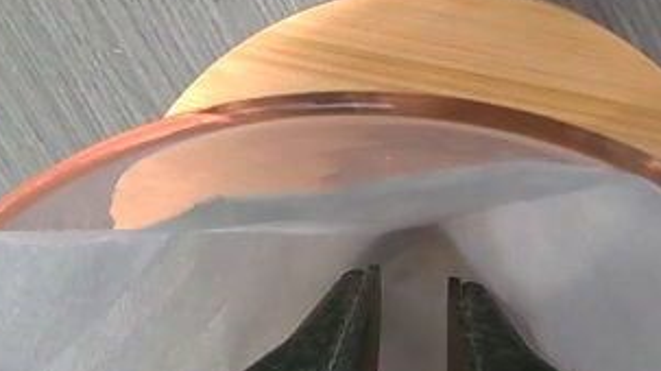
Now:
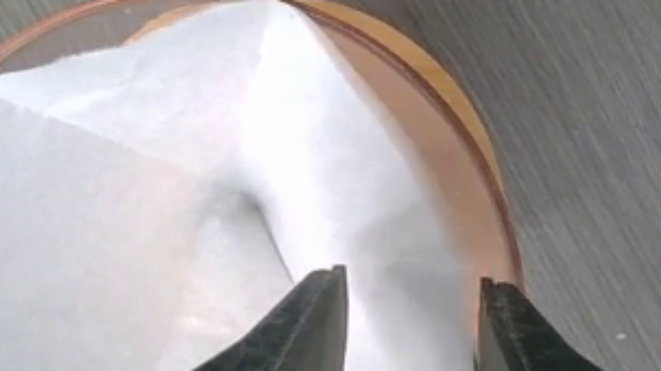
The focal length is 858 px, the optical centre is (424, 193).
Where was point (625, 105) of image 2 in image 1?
out of view
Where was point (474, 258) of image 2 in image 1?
moved
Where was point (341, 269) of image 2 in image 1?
moved
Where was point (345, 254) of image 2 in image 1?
moved
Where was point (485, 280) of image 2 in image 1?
on the gripper
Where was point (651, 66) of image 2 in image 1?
out of view
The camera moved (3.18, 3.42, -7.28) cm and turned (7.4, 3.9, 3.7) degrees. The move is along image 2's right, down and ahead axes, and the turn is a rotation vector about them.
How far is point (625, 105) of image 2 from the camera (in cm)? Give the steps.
Match in image 1: out of view, so can't triangulate
Depth by eye ≈ 35.8 cm
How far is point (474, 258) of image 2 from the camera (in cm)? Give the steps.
Match in image 1: it moved, so can't triangulate
Depth by eye ≈ 14.0 cm
